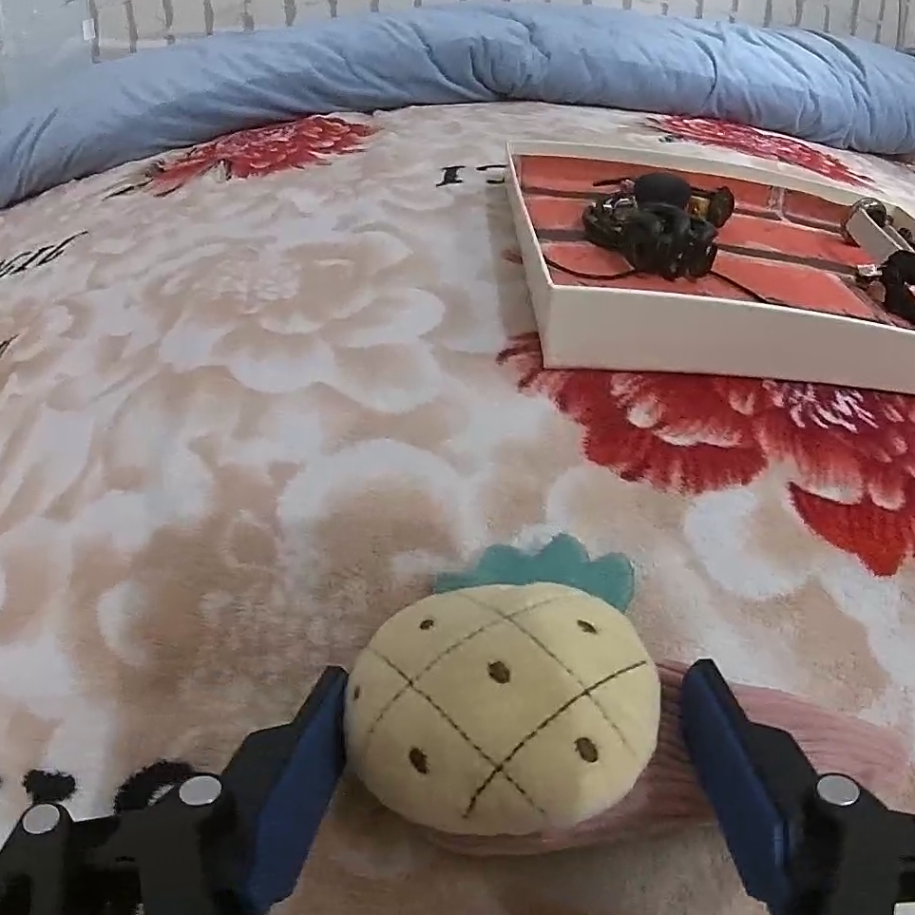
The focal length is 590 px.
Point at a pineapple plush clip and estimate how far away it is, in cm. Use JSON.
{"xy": [503, 710], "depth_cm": 9.5}
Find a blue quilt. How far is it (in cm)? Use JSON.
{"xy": [819, 87], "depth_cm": 59.6}
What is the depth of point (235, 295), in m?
0.247
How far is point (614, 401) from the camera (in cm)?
20.4
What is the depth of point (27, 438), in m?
0.180
